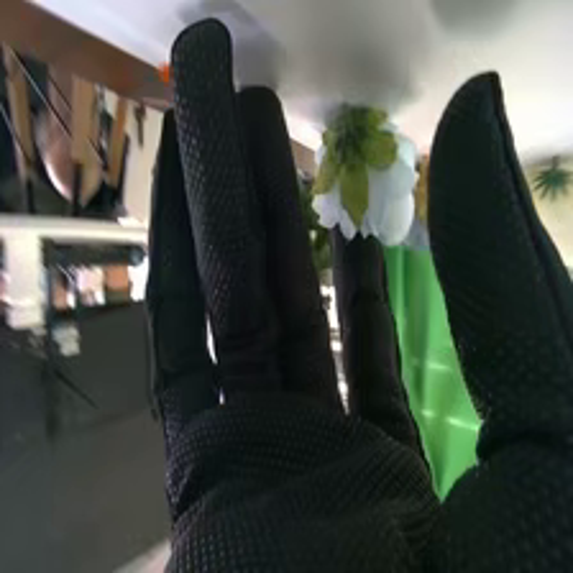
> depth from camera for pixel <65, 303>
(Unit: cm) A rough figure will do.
Roughly 62cm
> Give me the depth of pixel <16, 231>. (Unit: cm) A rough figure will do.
Roughly 53cm
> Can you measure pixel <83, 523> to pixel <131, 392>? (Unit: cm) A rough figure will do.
Roughly 18cm
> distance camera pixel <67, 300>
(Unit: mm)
Roughly 626mm
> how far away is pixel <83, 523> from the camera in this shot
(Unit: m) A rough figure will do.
Roughly 0.62m
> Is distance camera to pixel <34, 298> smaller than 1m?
Yes
